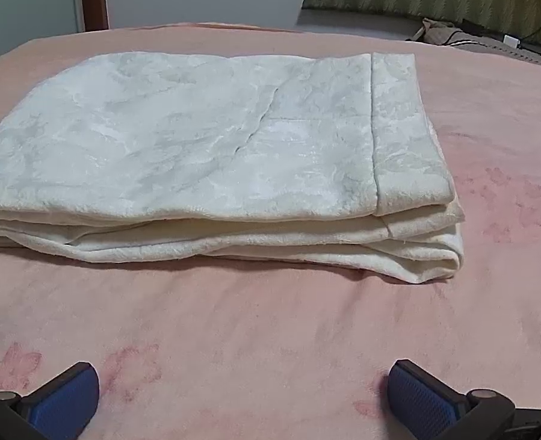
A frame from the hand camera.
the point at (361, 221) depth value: 0.18 m
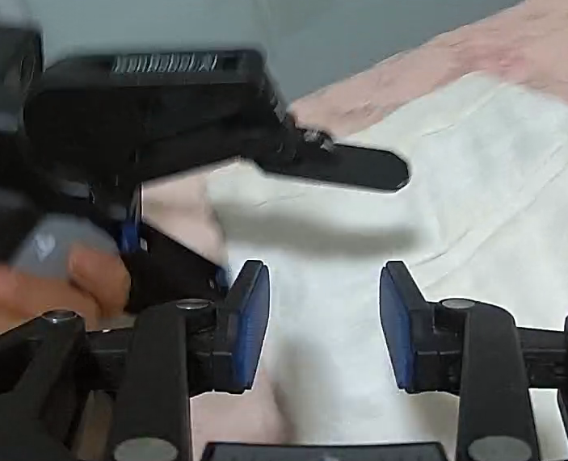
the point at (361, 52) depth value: 0.86 m
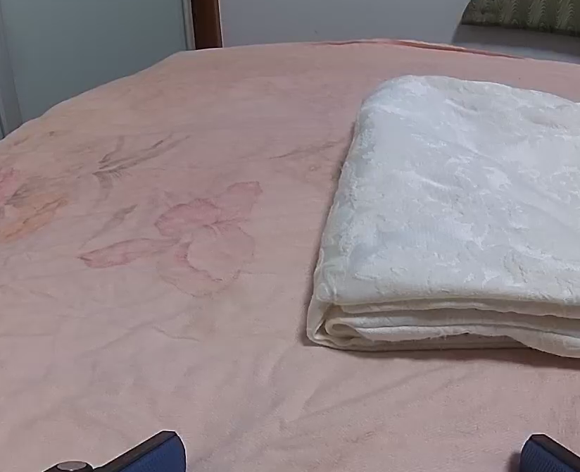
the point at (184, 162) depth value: 0.34 m
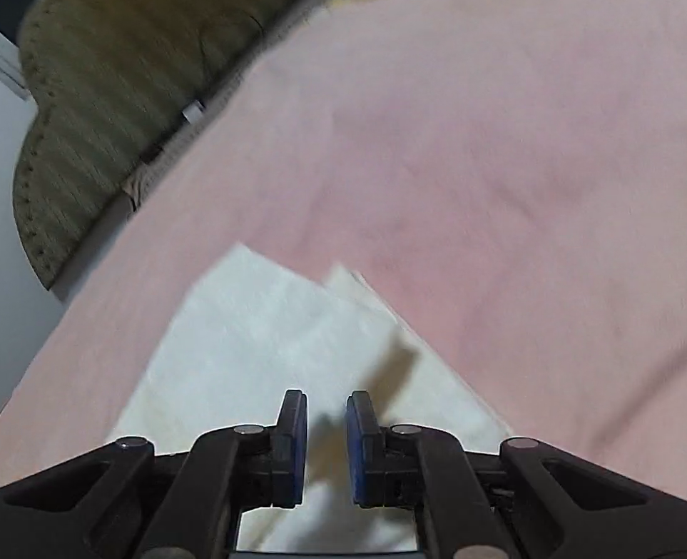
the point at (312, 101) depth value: 0.48 m
